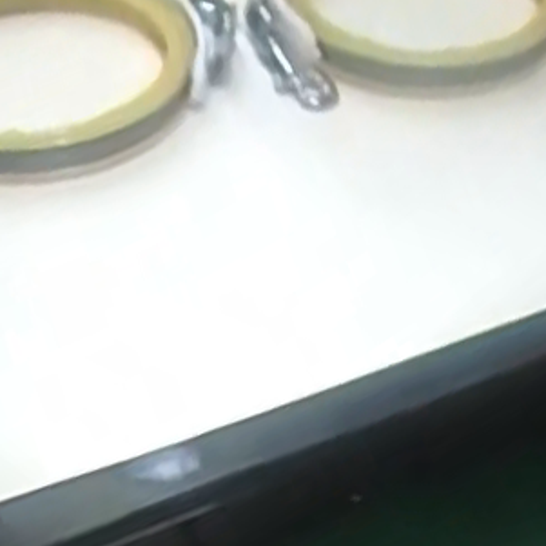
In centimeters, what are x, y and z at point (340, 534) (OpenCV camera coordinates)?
(2.2, 8.7, 33.4)

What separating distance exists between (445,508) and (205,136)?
16.8cm

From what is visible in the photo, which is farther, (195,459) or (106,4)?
(106,4)

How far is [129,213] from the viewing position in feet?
1.286

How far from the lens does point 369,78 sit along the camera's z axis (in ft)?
1.381

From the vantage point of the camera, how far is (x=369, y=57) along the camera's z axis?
424 mm

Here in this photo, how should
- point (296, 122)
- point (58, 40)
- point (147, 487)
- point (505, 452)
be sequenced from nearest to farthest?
point (147, 487) < point (505, 452) < point (296, 122) < point (58, 40)

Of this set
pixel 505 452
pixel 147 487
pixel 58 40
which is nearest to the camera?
pixel 147 487

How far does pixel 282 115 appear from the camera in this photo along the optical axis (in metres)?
0.412

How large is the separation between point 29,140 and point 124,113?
0.037 m

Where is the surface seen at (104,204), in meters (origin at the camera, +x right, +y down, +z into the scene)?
(-0.063, -0.026, 0.389)

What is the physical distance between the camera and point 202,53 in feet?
1.345

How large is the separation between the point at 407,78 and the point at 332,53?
0.107 ft

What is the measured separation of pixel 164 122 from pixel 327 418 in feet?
0.546

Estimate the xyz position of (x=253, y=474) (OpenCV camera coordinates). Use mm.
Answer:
(-5, 52, 263)

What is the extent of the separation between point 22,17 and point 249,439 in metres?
0.265

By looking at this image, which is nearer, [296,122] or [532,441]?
[532,441]

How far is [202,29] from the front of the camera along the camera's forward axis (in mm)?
418

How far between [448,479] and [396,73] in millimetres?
171

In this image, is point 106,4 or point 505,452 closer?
point 505,452

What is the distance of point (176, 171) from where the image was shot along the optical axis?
39.6 centimetres

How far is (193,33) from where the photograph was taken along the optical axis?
0.415m

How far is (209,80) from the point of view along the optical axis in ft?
1.344
